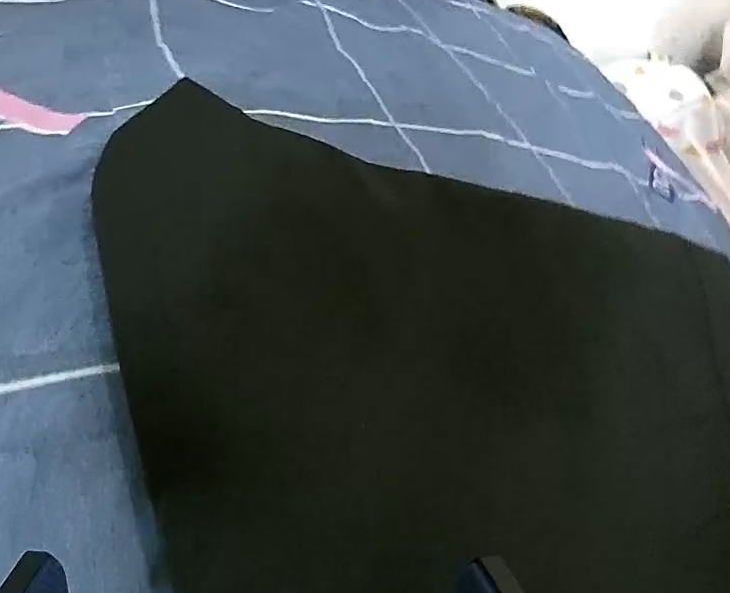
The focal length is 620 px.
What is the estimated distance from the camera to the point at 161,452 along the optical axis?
0.496ft

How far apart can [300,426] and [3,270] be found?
0.346 feet

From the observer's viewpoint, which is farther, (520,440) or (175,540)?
(520,440)

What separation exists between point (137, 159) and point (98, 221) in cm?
3.2

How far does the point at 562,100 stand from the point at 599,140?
5.1cm

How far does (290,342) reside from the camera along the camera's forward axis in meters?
0.185

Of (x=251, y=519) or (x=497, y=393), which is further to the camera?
(x=497, y=393)

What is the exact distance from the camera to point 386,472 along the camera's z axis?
0.172m

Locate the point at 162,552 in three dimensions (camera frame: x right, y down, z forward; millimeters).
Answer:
(-51, 65, 140)

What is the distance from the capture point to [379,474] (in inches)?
6.72

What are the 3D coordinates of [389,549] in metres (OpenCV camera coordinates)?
(0.008, 0.068, 0.157)

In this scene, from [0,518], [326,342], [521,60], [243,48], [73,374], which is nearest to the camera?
[0,518]

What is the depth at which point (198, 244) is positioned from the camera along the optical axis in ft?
0.628

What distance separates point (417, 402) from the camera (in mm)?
193

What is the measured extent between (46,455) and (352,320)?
104 mm

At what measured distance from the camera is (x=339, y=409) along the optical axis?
0.178 m

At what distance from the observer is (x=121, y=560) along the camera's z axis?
133 millimetres

